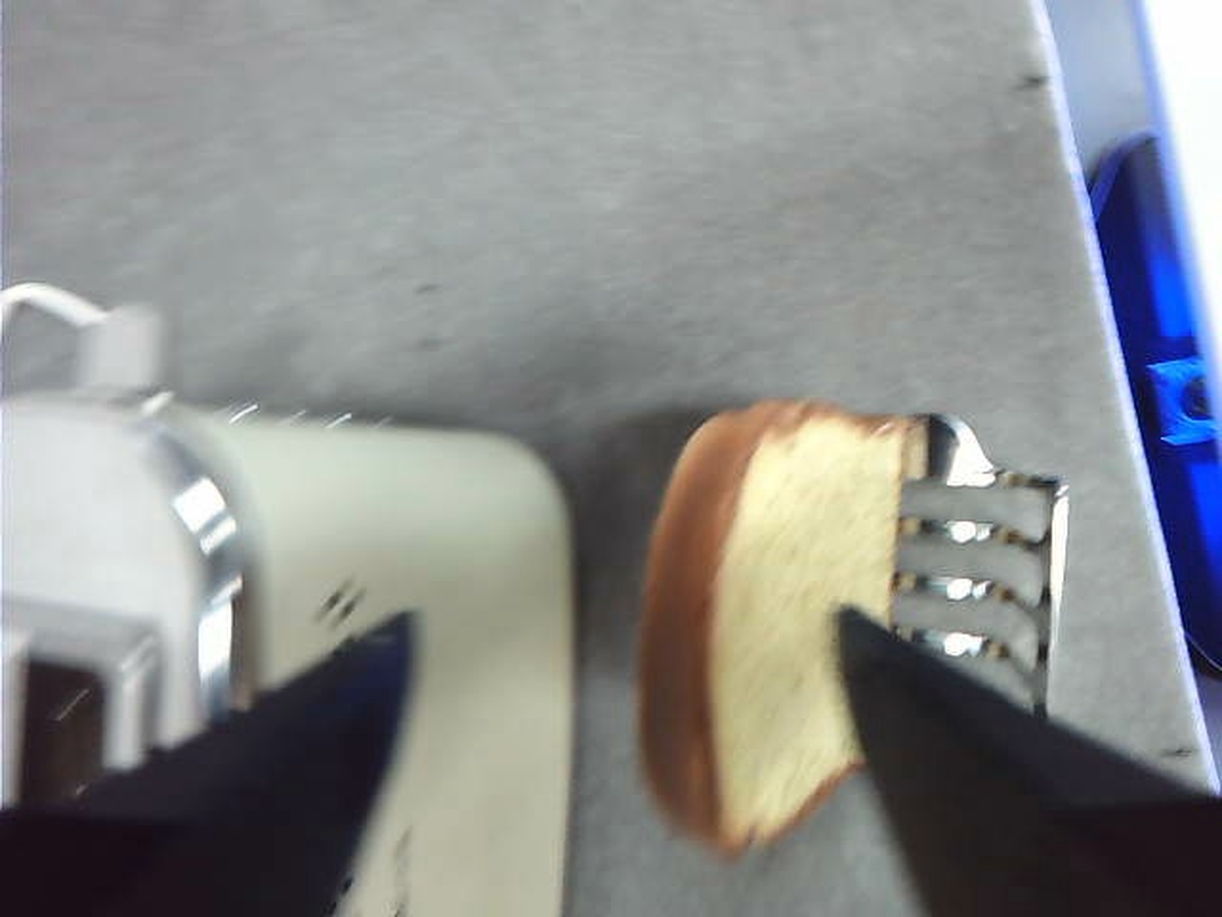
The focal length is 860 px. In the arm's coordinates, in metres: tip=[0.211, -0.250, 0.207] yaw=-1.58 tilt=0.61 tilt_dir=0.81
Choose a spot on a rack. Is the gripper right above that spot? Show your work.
Rack: at (982, 554)
Where the gripper would land: (624, 635)
Gap right in the picture ~ 0.033 m
Gap up in the picture ~ 0.000 m
Picture right, in the arm's axes = (cos(yaw), sin(yaw)) = (cos(-1.58), sin(-1.58)) = (-0.009, -1.000)
Picture up, in the arm's axes = (-sin(yaw), cos(yaw)) = (1.000, -0.009)
Move = gap right * picture right + gap up * picture up = 0.033 * (-0.009, -1.000) + 0.000 * (1.000, -0.009) = (0.000, -0.033) m
Goal = tip + move = (0.211, -0.250) + (0.000, -0.033) = (0.211, -0.283) m
Length of the move = sqrt(0.000**2 + (-0.033)**2) = 0.033 m
Lined up (within 0.02 m)? 0.033 >= 0.02, so no
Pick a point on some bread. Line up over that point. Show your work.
Bread: at (781, 633)
Where the gripper would land: (624, 635)
Gap right in the picture ~ -0.004 m
Gap up in the picture ~ -0.014 m
Picture right, in the arm's axes = (cos(yaw), sin(yaw)) = (cos(-1.58), sin(-1.58)) = (-0.009, -1.000)
Picture up, in the arm's axes = (-sin(yaw), cos(yaw)) = (1.000, -0.009)
Move = gap right * picture right + gap up * picture up = -0.004 * (-0.009, -1.000) + (-0.014) * (1.000, -0.009) = (-0.014, 0.004) m
Goal = tip + move = (0.211, -0.250) + (-0.014, 0.004) = (0.197, -0.246) m
Length of the move = sqrt((-0.014)**2 + 0.004**2) = 0.015 m
Already lined up (within 0.02 m)? 0.015 < 0.02, so yes
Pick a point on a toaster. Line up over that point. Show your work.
Toaster: at (422, 575)
Where the gripper would land: (624, 635)
Gap right in the picture ~ -0.103 m
Gap up in the picture ~ -0.001 m
Picture right, in the arm's axes = (cos(yaw), sin(yaw)) = (cos(-1.58), sin(-1.58)) = (-0.009, -1.000)
Picture up, in the arm's axes = (-sin(yaw), cos(yaw)) = (1.000, -0.009)
Move = gap right * picture right + gap up * picture up = -0.103 * (-0.009, -1.000) + (-0.001) * (1.000, -0.009) = (0.000, 0.103) m
Goal = tip + move = (0.211, -0.250) + (0.000, 0.103) = (0.211, -0.147) m
Length of the move = sqrt(0.000**2 + 0.103**2) = 0.103 m
Already lined up (within 0.02 m)? 0.103 >= 0.02, so no
